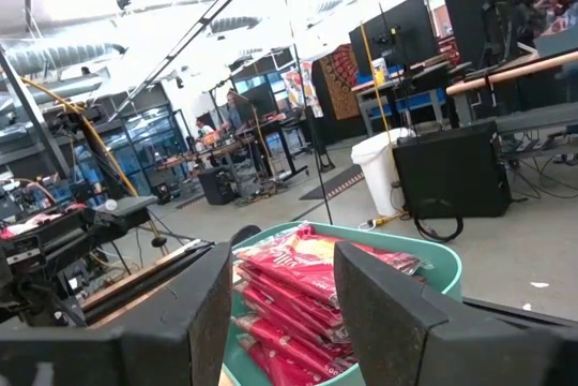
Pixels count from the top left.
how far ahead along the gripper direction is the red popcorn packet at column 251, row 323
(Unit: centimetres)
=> The red popcorn packet at column 251, row 323 lies ahead of the gripper tips, along the gripper axis, by 20.2 centimetres.
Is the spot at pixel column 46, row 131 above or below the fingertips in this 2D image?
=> In the 2D image, the spot at pixel column 46, row 131 is above the fingertips.
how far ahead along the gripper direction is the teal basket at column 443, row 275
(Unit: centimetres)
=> The teal basket at column 443, row 275 lies ahead of the gripper tips, along the gripper axis, by 13.4 centimetres.
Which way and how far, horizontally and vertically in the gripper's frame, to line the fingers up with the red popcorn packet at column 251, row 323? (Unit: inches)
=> Aligning the claw with the red popcorn packet at column 251, row 323 in the tool frame takes 0.6 inches to the left and 8.0 inches down.
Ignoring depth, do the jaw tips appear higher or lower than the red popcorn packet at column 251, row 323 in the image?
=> In the image, the jaw tips appear higher than the red popcorn packet at column 251, row 323.
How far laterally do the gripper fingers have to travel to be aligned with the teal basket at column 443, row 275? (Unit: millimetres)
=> Lining my fingers up with the teal basket at column 443, row 275 takes a sideways move of 138 millimetres to the right.
